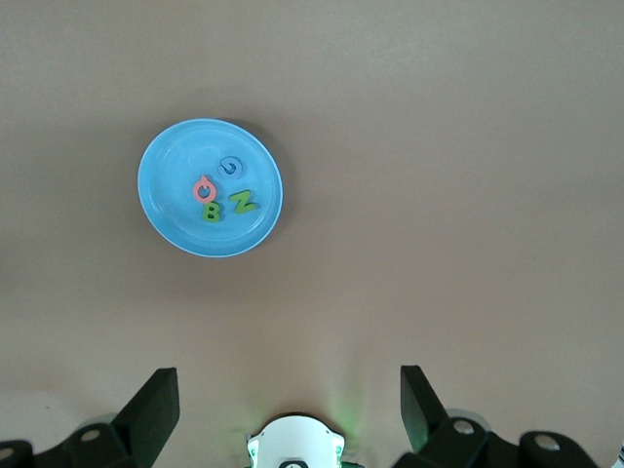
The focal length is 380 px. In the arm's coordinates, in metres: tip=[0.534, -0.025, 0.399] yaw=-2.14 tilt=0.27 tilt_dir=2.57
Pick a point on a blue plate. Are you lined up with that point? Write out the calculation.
Blue plate: pixel (211, 192)
Going straight down, the gripper lands at: (303, 171)
Error right in the picture ≈ -0.131 m
Error up in the picture ≈ -0.027 m
Picture right, in the arm's axes = (cos(yaw), sin(yaw)) = (cos(-2.14), sin(-2.14)) = (-0.539, -0.842)
Picture up, in the arm's axes = (-sin(yaw), cos(yaw)) = (0.842, -0.539)
Move = error right × picture right + error up × picture up = -0.131 × (-0.539, -0.842) + (-0.027) × (0.842, -0.539) = (0.048, 0.125) m
New position = tip + move = (0.534, -0.025) + (0.048, 0.125) = (0.582, 0.100) m
Length of the move = √(0.048² + 0.125²) = 0.134 m
Lined up (within 0.02 m)? 0.134 ≥ 0.02, so no
